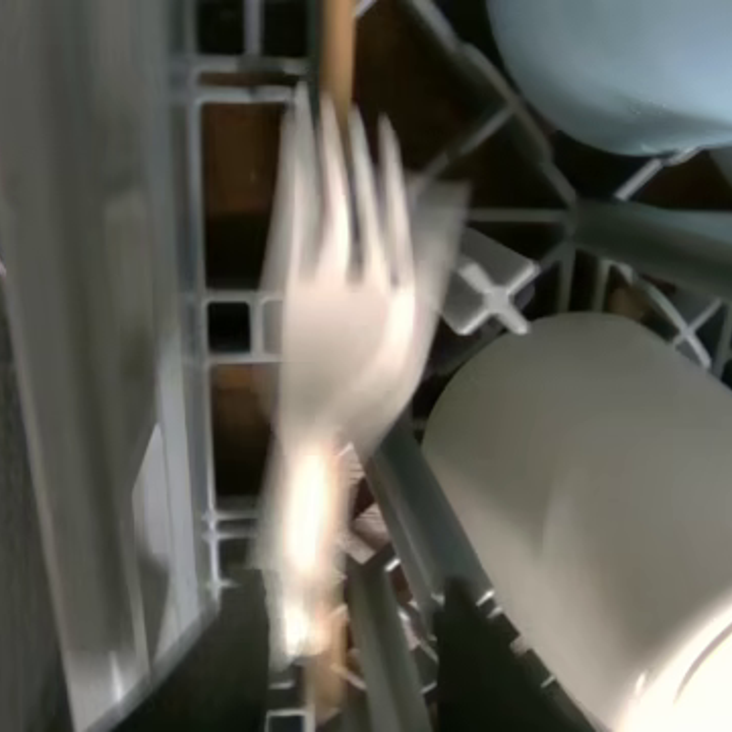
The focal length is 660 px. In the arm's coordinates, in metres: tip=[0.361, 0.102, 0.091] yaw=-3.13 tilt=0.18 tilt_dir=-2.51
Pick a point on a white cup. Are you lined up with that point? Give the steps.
White cup: at (724, 600)
Going straight down, the gripper lands at: (294, 386)
Offset right in the picture ~ 0.052 m
Offset up in the picture ~ 0.004 m
Picture right, in the arm's axes = (cos(yaw), sin(yaw)) = (cos(-3.13), sin(-3.13)) = (-1.000, -0.012)
Picture up, in the arm's axes = (-sin(yaw), cos(yaw)) = (0.012, -1.000)
Move = offset right * picture right + offset up * picture up = 0.052 * (-1.000, -0.012) + 0.004 * (0.012, -1.000) = (-0.052, -0.005) m
Goal = tip + move = (0.361, 0.102) + (-0.052, -0.005) = (0.309, 0.097) m
Length of the move = sqrt((-0.052)**2 + (-0.005)**2) = 0.052 m
Lined up (within 0.02 m)? 0.052 >= 0.02, so no
